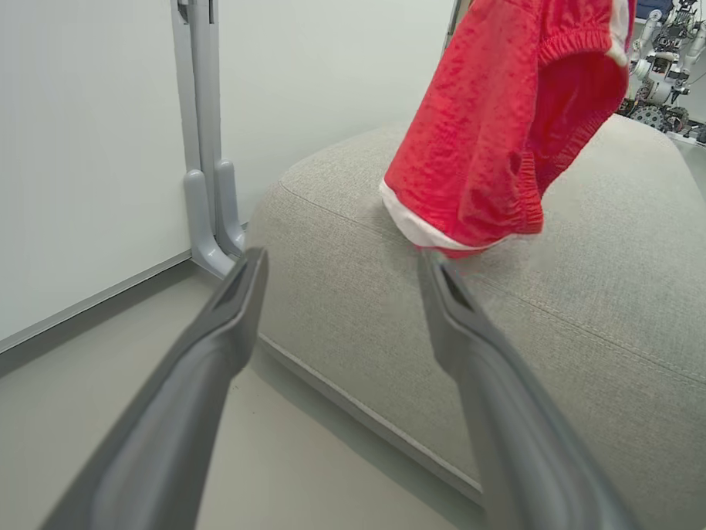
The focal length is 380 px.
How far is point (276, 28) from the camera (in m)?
0.699
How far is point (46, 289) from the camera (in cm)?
53.3
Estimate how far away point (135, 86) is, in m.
0.529
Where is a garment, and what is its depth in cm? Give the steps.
Location: (501, 121)
Opposite edges: (437, 66), (590, 140)
Span in the image = √((590 - 437)² + (140 - 66)²) = 170 px
Real span ≈ 13.0 cm
Distance = focal length × real span / span in the image = 380 × 13.0 / 170 = 29.1 cm
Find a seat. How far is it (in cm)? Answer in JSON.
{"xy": [610, 298], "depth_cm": 32.5}
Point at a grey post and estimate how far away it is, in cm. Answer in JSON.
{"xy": [202, 127], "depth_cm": 65.7}
